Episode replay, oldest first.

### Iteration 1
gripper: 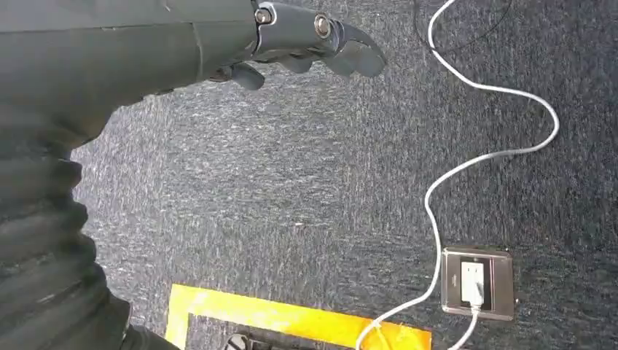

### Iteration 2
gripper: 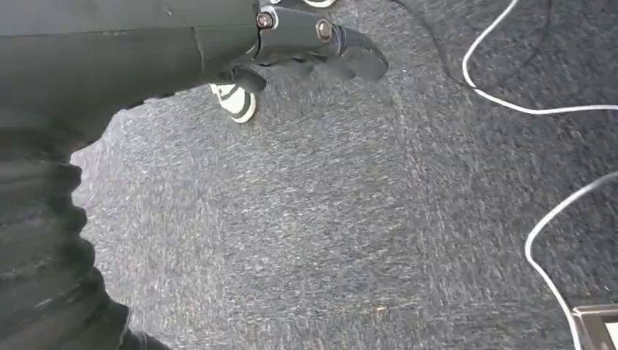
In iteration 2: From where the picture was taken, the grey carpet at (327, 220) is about 63.9 centimeters away.
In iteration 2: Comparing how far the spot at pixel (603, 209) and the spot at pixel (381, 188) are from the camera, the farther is the spot at pixel (381, 188).
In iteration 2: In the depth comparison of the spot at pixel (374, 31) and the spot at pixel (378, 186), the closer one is the spot at pixel (378, 186).
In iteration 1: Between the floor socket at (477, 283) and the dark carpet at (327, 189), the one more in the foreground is the floor socket.
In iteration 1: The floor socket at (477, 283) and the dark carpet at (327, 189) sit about 30.7 centimeters from each other.
